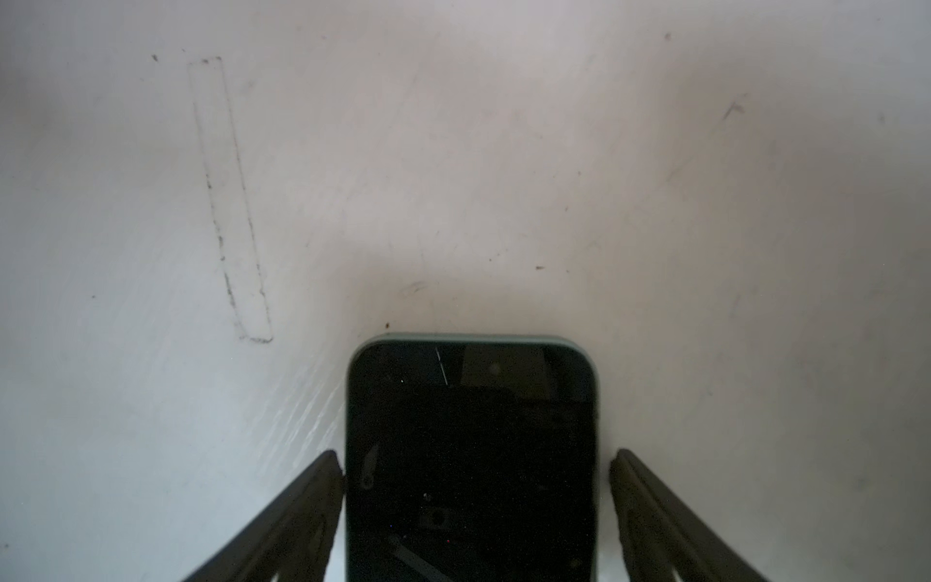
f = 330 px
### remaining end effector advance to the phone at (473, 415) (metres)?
0.007 metres

